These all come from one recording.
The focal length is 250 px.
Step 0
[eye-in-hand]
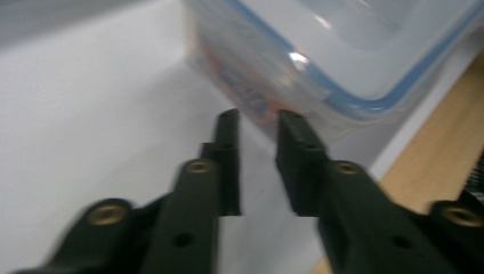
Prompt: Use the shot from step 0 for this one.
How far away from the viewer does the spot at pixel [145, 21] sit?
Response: I'd estimate 18.1 cm.

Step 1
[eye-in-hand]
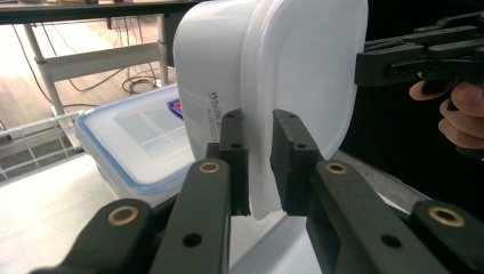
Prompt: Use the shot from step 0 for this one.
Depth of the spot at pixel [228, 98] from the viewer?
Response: It's roughly 16.0 cm from the lens.

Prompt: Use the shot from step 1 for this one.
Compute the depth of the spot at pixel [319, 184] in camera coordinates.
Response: I'd say 7.4 cm.

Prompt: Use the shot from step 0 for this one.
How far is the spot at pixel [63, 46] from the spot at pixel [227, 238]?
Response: About 15.7 cm.

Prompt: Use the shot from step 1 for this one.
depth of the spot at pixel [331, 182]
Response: Around 7.1 cm.

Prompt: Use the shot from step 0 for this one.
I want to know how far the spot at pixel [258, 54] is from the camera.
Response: Approximately 10.3 cm.

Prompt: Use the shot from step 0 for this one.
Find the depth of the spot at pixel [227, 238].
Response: Maybe 12.3 cm.

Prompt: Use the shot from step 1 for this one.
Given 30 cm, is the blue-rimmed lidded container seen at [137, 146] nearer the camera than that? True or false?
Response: true

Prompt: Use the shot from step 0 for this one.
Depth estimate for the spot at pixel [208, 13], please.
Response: Approximately 11.4 cm.

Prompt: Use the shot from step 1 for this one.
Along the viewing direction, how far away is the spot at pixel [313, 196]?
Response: It's roughly 8.0 cm from the lens.

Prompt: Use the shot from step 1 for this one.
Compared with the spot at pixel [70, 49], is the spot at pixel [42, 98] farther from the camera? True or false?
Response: false

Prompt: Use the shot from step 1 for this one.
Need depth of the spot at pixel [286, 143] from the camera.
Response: Roughly 9.1 cm.

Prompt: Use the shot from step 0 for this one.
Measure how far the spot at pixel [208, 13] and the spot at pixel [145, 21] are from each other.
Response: Looks like 9.1 cm.

